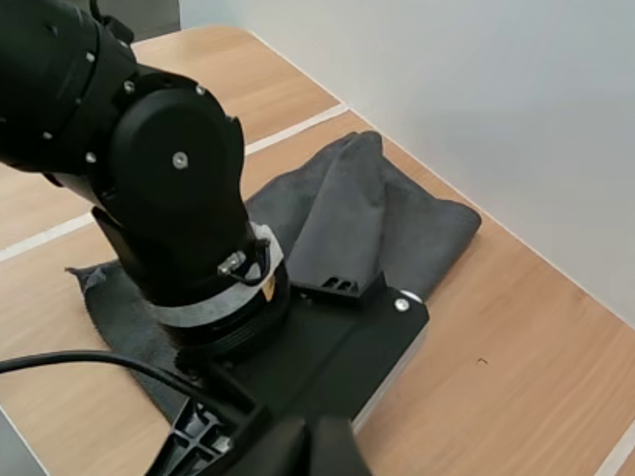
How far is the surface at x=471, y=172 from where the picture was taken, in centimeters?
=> 60.6 cm
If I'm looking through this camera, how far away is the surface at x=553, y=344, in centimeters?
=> 50.6 cm
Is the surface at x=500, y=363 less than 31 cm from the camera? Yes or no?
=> no
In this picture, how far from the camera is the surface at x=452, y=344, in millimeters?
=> 493 mm
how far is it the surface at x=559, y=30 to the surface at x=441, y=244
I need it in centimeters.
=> 20.8 cm
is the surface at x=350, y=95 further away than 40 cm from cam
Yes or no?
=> yes
